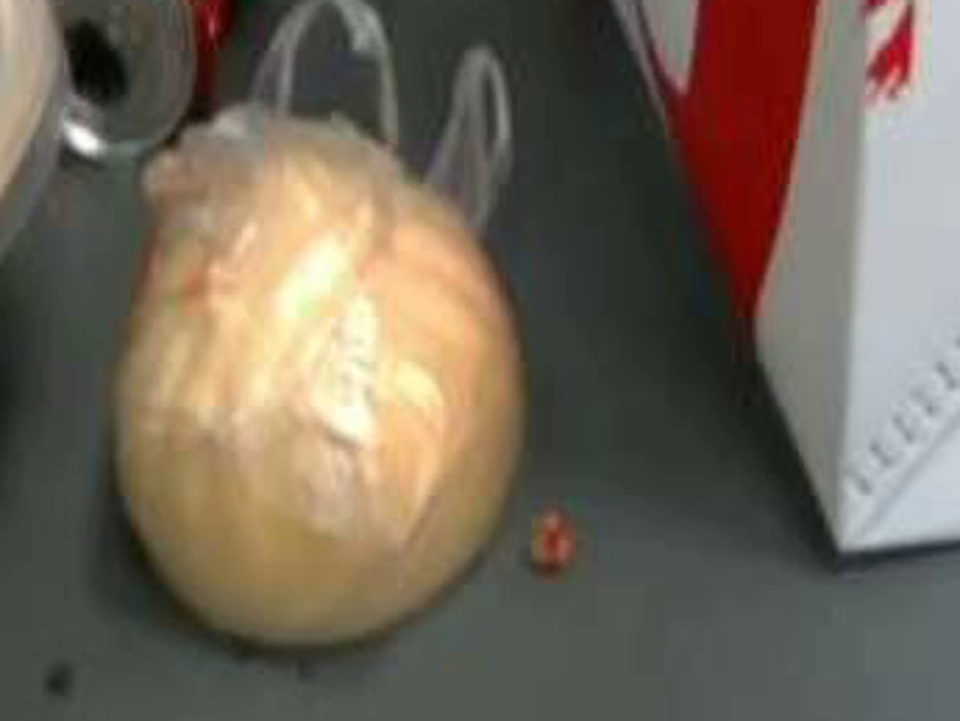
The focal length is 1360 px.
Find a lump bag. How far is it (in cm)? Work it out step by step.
Position in the image: (324, 382)
Edges: (129, 317), (513, 317)
Size in pixels = 513 - 129 = 384 px
True size ≈ 7.0 cm
Distance from the camera = focal length * true size / size in pixels = 1360 * 7.0 / 384 = 24.8 cm
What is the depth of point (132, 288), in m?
0.34
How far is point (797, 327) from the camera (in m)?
0.24
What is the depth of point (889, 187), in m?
0.21
